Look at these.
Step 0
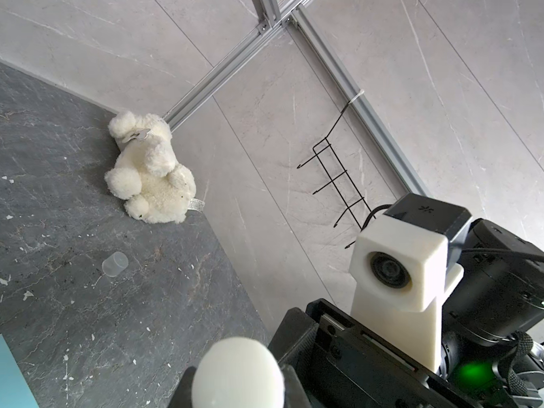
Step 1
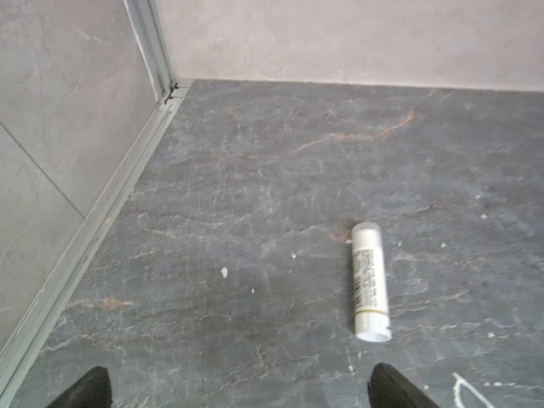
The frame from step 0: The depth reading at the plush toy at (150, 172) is 45.5 centimetres.
